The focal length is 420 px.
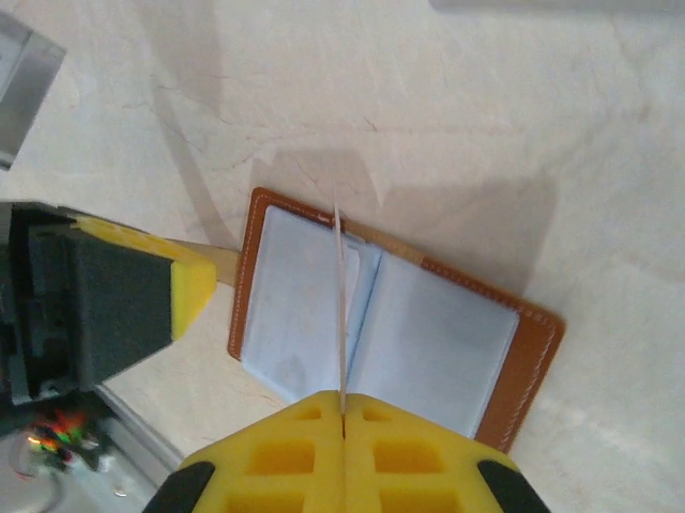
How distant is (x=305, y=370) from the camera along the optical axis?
0.21 m

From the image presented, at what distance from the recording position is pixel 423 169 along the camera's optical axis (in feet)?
0.57

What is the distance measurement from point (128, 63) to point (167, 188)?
0.283 ft

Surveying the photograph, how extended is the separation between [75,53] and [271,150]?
0.663 feet

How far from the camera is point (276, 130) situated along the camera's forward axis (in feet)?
0.70

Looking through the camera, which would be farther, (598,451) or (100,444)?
(100,444)

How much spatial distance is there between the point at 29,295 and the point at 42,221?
0.03 meters

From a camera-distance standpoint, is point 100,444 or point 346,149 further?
point 100,444

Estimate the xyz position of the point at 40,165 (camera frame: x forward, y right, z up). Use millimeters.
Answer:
(359, -256, 80)

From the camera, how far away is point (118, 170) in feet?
0.97

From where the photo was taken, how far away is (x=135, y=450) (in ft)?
1.13

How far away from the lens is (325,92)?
193 millimetres

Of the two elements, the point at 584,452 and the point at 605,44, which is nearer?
the point at 605,44

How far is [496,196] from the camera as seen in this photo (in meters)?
0.16

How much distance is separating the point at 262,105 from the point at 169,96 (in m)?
0.08

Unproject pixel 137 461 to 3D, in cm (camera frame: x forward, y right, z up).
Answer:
(34.5, -16.5, -16.8)

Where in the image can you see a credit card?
(340, 310)

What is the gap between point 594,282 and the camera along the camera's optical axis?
0.15m
